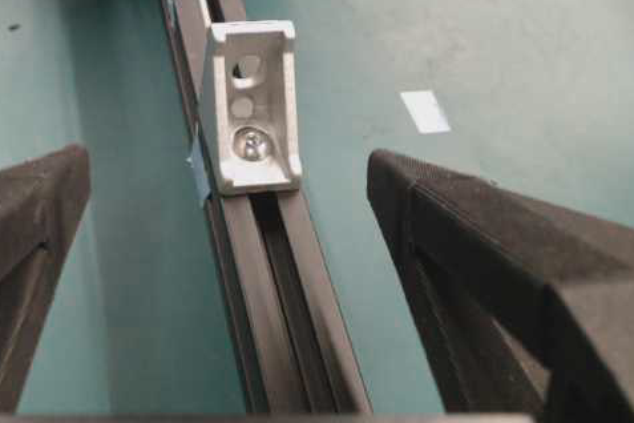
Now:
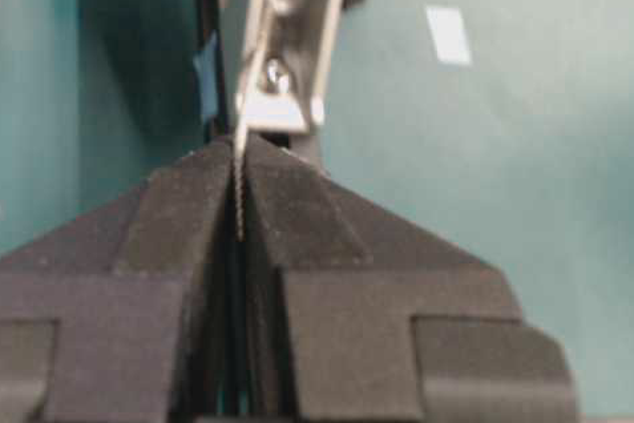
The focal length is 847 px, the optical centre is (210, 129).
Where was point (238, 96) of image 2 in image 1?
[222, 163]
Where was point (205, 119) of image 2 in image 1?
[202, 202]
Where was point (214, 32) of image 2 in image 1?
[196, 122]
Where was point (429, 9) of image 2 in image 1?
[403, 93]
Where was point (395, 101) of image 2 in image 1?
hidden
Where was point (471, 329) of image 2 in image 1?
on the gripper
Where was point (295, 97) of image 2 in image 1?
[275, 158]
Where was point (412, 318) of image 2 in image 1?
moved
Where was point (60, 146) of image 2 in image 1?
[79, 256]
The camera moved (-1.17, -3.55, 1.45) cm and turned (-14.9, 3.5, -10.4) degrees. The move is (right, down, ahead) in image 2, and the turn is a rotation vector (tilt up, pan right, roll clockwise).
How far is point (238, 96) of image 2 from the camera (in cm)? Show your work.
In image 1: (222, 163)
Lens distortion: small
With the camera's turn undone = (222, 163) rotated by (14.9, -3.5, 10.4) degrees = (184, -62)
Shift in y = -62 - 96 = -158 px
Pixels from centre = -62 - 129 = -191 px
Depth = (focal length * move down - pixels from centre * move ahead) / shift = (847 * (-3.55) - (-191) * 1.45) / (-158) = (-3006.85 - (-276.95)) / (-158) = -2729.9 / (-158) = 17.3 cm
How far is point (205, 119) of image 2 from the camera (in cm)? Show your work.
In image 1: (202, 202)
Lens distortion: small
With the camera's turn undone = (202, 202) rotated by (14.9, -3.5, 10.4) degrees = (157, -26)
Shift in y = -26 - 119 = -145 px
Pixels from centre = -26 - 129 = -155 px
Depth = (focal length * move down - pixels from centre * move ahead) / shift = (847 * (-3.55) - (-155) * 1.45) / (-145) = (-3006.85 - (-224.75)) / (-145) = -2782.1 / (-145) = 19.2 cm
